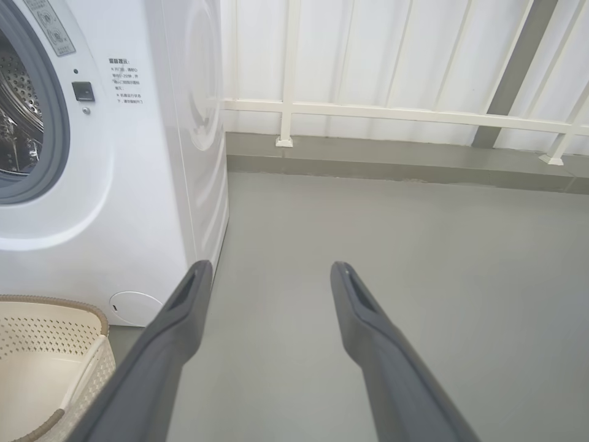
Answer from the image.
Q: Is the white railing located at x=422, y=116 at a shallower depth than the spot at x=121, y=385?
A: No.
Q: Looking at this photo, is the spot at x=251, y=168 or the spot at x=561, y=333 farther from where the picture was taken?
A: The spot at x=251, y=168.
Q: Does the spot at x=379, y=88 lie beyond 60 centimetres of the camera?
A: Yes.
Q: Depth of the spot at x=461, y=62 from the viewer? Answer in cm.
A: ~123.2 centimetres.
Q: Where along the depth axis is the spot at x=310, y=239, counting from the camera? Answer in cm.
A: ~89.0 centimetres.
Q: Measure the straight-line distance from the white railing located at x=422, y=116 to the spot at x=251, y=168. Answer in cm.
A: ~68.7 centimetres.
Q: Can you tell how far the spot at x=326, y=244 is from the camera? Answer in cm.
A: ~87.6 centimetres.
